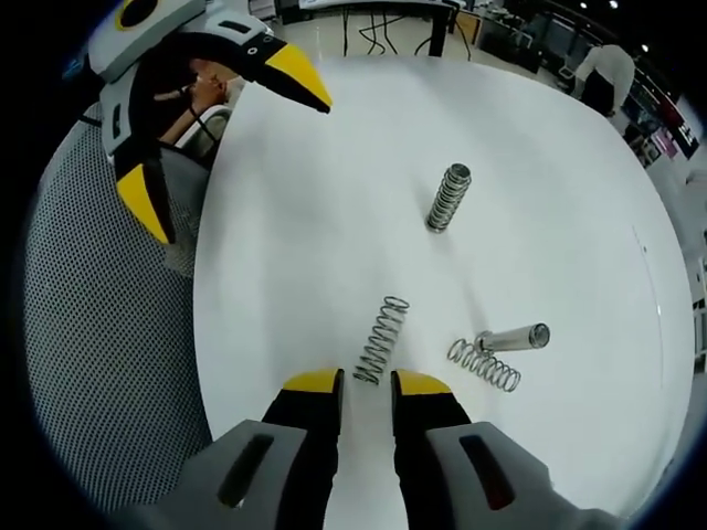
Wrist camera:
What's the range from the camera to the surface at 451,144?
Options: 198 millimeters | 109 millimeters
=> 198 millimeters
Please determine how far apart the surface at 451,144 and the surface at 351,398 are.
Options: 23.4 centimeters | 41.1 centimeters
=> 23.4 centimeters
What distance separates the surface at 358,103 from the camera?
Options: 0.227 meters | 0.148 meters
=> 0.227 meters
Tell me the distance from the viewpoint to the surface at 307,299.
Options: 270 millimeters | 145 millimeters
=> 145 millimeters
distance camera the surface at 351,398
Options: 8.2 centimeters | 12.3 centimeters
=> 12.3 centimeters
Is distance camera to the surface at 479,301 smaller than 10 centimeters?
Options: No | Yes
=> No
